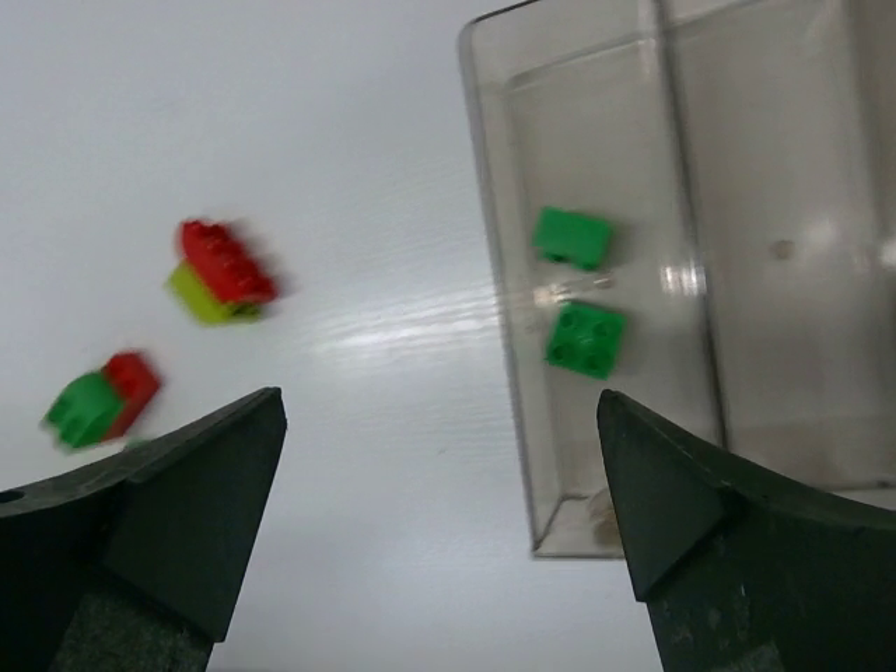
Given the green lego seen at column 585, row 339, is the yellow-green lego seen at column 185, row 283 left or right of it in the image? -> Left.
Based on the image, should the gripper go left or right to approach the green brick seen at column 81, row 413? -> Left.
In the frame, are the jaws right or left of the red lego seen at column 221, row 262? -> Right.
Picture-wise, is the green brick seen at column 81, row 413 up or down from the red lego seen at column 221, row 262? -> Down.
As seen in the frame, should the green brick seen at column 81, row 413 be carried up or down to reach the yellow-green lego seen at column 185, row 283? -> Up.
